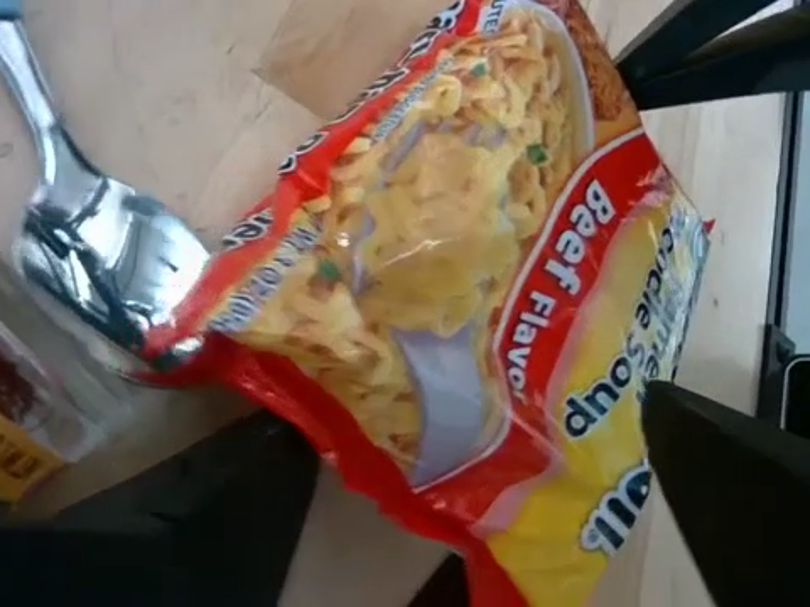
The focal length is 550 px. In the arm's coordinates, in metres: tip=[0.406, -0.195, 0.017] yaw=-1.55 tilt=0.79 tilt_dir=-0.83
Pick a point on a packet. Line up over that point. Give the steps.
Packet: pixel (466, 289)
Where the gripper would land: (487, 403)
Gap right in the image ≈ -0.016 m
Gap up in the image ≈ 0.020 m
Image right, in the arm's axes = (cos(yaw), sin(yaw)) = (cos(-1.55), sin(-1.55)) = (0.021, -1.000)
Image up, in the arm's axes = (-sin(yaw), cos(yaw)) = (1.000, 0.021)
Move = gap right × image right + gap up × image up = -0.016 × (0.021, -1.000) + 0.020 × (1.000, 0.021) = (0.020, 0.016) m
Goal = tip + move = (0.406, -0.195) + (0.020, 0.016) = (0.426, -0.179) m
Length of the move = √(0.020² + 0.016²) = 0.026 m
Lined up already (within 0.02 m)? 0.026 ≥ 0.02, so no
